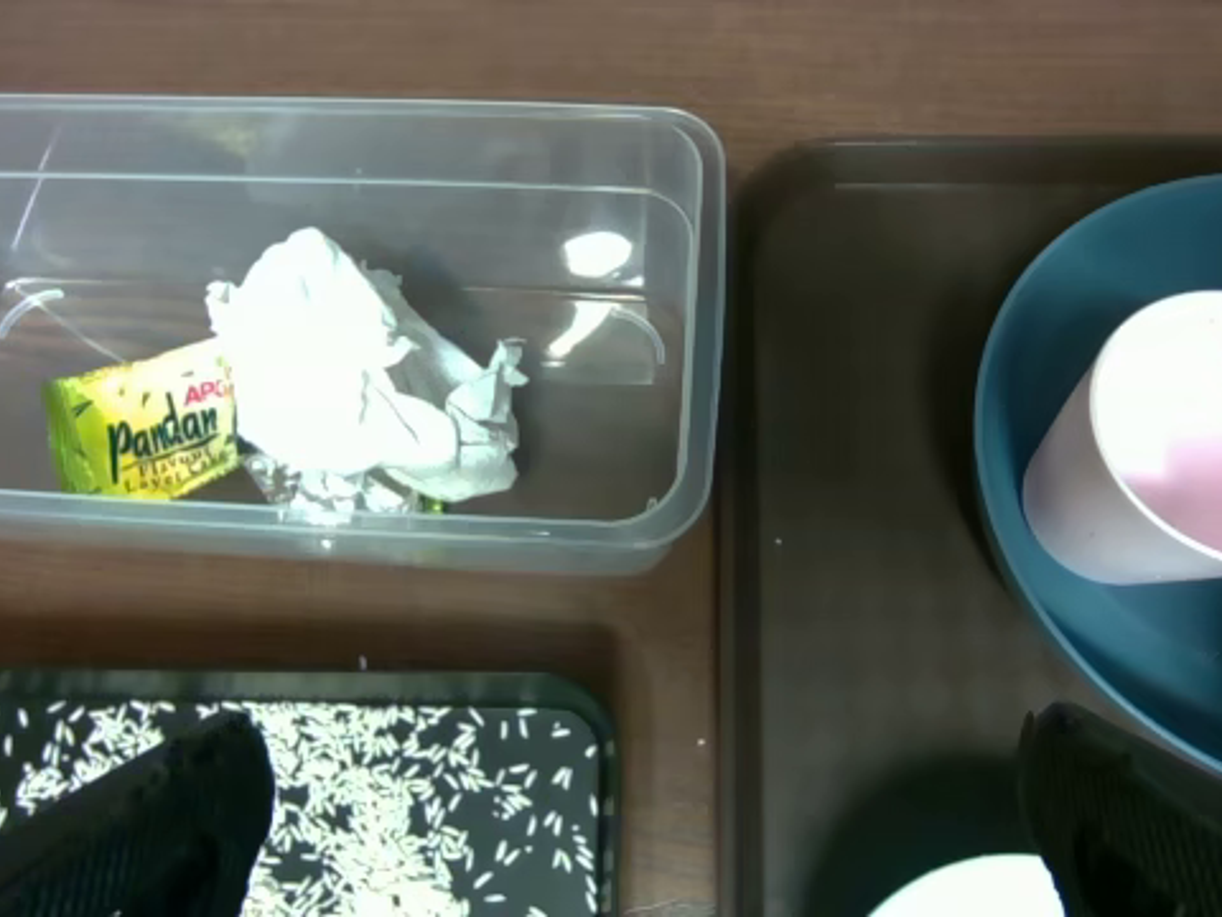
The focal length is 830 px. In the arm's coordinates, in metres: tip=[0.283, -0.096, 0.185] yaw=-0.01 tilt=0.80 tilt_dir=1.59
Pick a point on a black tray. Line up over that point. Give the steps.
Black tray: pixel (889, 663)
Spot straight below the gripper: (650, 752)
Error right in the picture ≈ 0.081 m
Error up in the picture ≈ 0.029 m
Picture right, in the arm's axes = (cos(yaw), sin(yaw)) = (cos(-0.01), sin(-0.01)) = (1.000, -0.010)
Picture up, in the arm's axes = (-sin(yaw), cos(yaw)) = (0.010, 1.000)
Move = error right × picture right + error up × picture up = 0.081 × (1.000, -0.010) + 0.029 × (0.010, 1.000) = (0.081, 0.028) m
Target = tip + move = (0.283, -0.096) + (0.081, 0.028) = (0.364, -0.068) m
Length of the move = √(0.081² + 0.028²) = 0.086 m
Lined up before moving (within 0.02 m)? 0.086 ≥ 0.02, so no
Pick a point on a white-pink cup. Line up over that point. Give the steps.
White-pink cup: pixel (1218, 469)
Spot straight below the gripper: (650, 752)
Error right in the picture ≈ 0.159 m
Error up in the picture ≈ 0.076 m
Picture right, in the arm's axes = (cos(yaw), sin(yaw)) = (cos(-0.01), sin(-0.01)) = (1.000, -0.010)
Picture up, in the arm's axes = (-sin(yaw), cos(yaw)) = (0.010, 1.000)
Move = error right × picture right + error up × picture up = 0.159 × (1.000, -0.010) + 0.076 × (0.010, 1.000) = (0.160, 0.074) m
Target = tip + move = (0.283, -0.096) + (0.160, 0.074) = (0.443, -0.022) m
Length of the move = √(0.160² + 0.074²) = 0.176 m
Lined up before moving (within 0.02 m)? 0.176 ≥ 0.02, so no
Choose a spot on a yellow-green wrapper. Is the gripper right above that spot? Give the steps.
Yellow-green wrapper: pixel (141, 416)
Spot straight below the gripper: (650, 752)
Error right in the picture ≈ -0.191 m
Error up in the picture ≈ 0.116 m
Picture right, in the arm's axes = (cos(yaw), sin(yaw)) = (cos(-0.01), sin(-0.01)) = (1.000, -0.010)
Picture up, in the arm's axes = (-sin(yaw), cos(yaw)) = (0.010, 1.000)
Move = error right × picture right + error up × picture up = -0.191 × (1.000, -0.010) + 0.116 × (0.010, 1.000) = (-0.190, 0.118) m
Target = tip + move = (0.283, -0.096) + (-0.190, 0.118) = (0.093, 0.022) m
Length of the move = √((-0.190)² + 0.118²) = 0.224 m
Lined up (within 0.02 m)? 0.224 ≥ 0.02, so no
